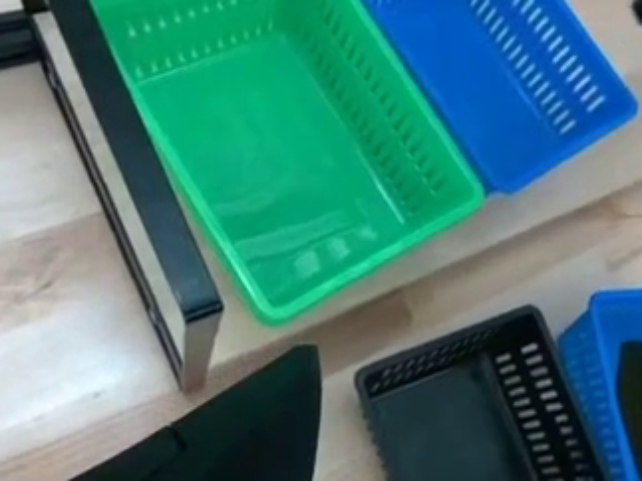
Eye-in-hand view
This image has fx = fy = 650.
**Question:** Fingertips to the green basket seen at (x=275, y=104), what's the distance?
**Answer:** 255 millimeters

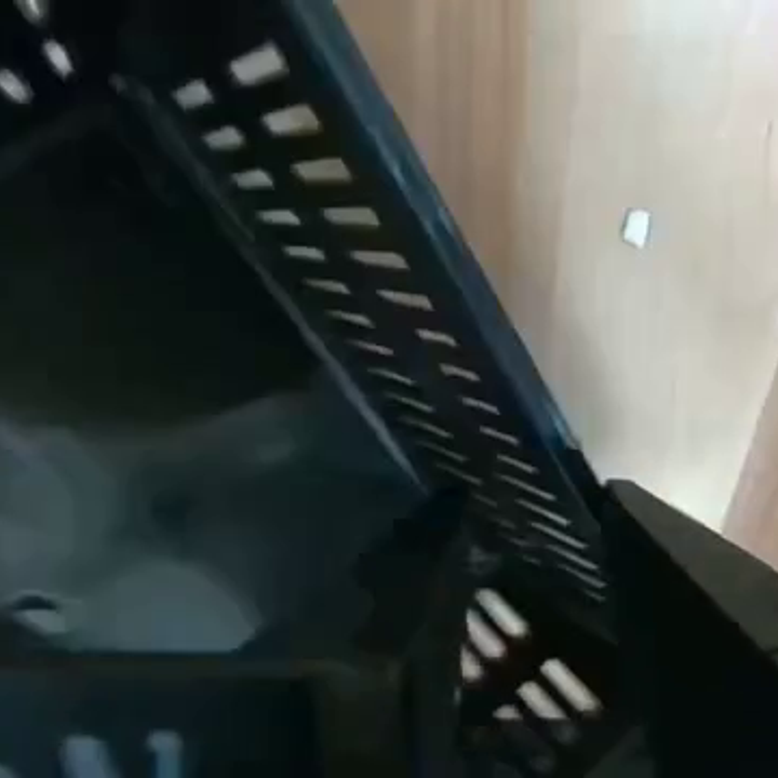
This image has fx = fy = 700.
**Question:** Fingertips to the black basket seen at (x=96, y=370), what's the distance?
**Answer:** 86 millimeters

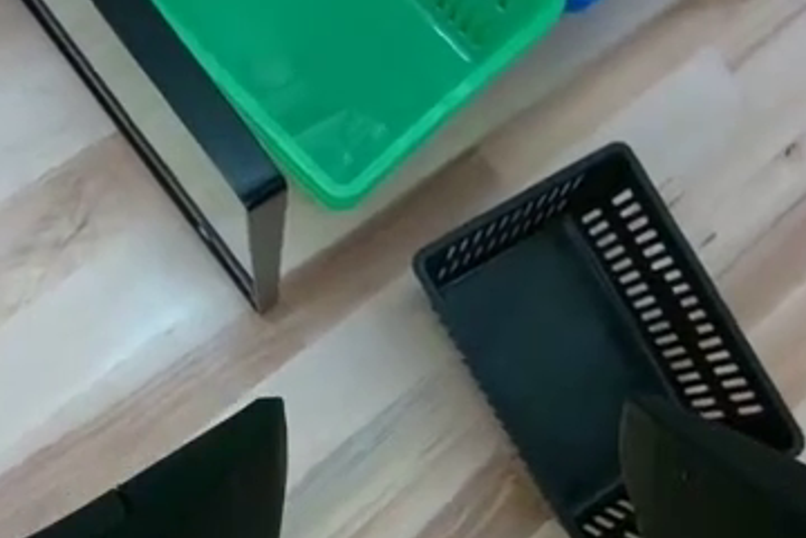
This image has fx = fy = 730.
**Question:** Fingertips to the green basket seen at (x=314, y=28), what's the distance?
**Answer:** 229 millimeters

